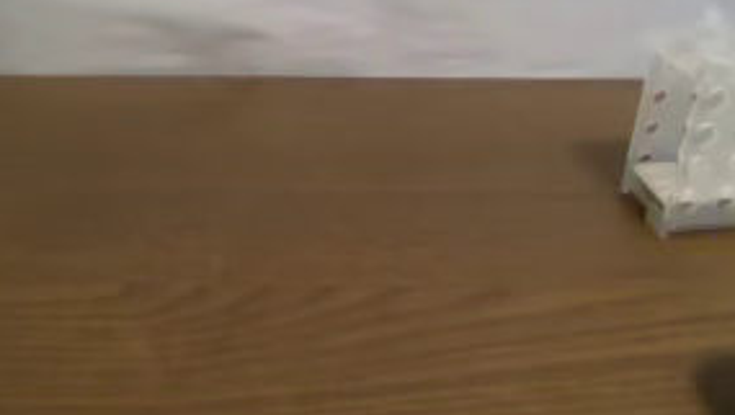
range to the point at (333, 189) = 498 millimeters.
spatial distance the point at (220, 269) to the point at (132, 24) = 274 millimeters.
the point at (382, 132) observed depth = 565 millimeters.
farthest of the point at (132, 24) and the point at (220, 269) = The point at (132, 24).
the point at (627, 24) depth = 637 millimeters.
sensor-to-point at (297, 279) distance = 420 millimeters.
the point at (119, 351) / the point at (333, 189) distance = 176 millimeters.
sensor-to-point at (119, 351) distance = 368 millimeters.
